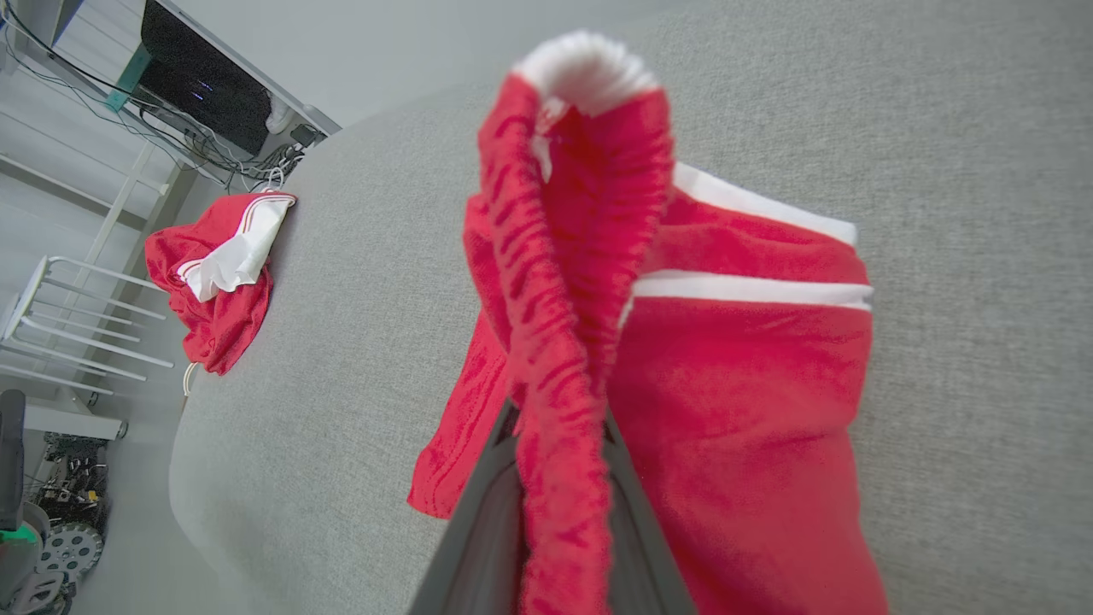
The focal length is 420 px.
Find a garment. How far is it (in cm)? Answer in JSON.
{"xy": [210, 310], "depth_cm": 42.3}
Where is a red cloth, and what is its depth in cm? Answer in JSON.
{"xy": [730, 377], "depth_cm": 13.7}
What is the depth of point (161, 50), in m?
1.42
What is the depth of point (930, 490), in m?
0.12
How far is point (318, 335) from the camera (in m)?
0.33
